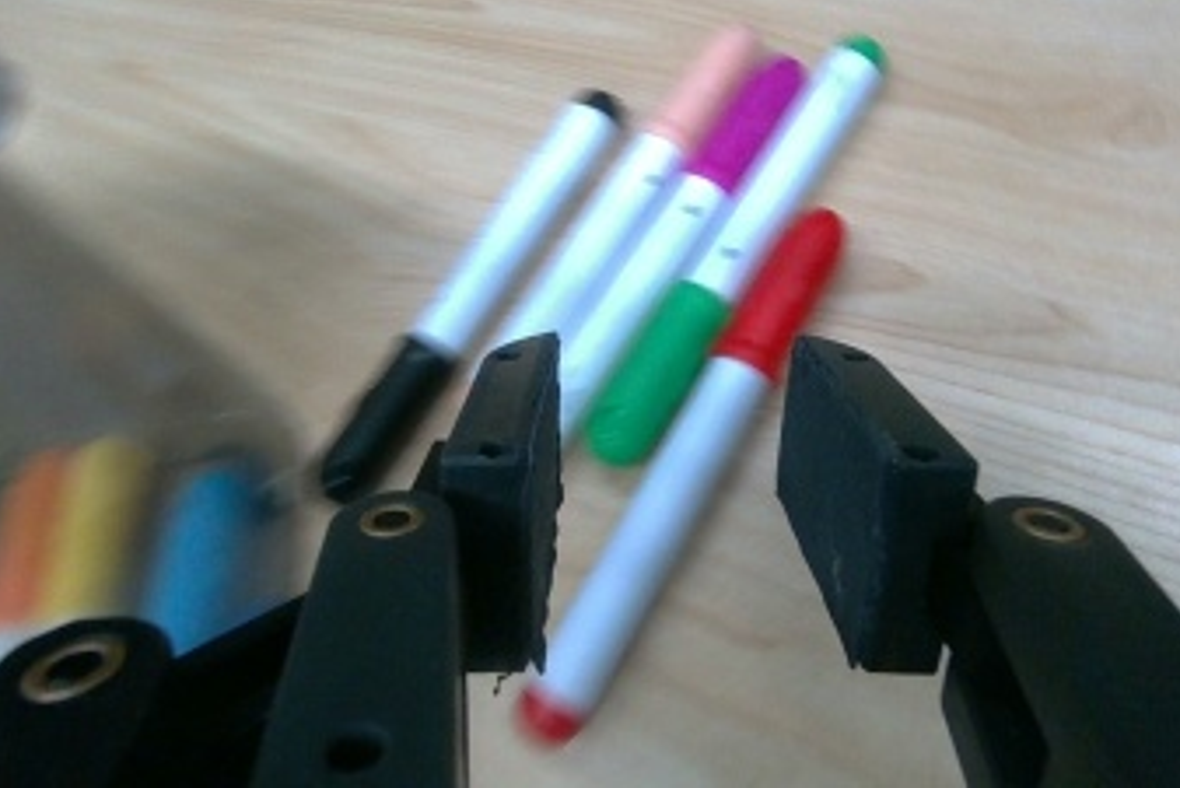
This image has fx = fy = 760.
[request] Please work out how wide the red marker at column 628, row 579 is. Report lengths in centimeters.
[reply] 1.3 cm.
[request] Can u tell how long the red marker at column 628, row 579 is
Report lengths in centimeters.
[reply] 13.4 cm.
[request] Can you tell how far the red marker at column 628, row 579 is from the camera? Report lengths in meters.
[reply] 0.160 m.
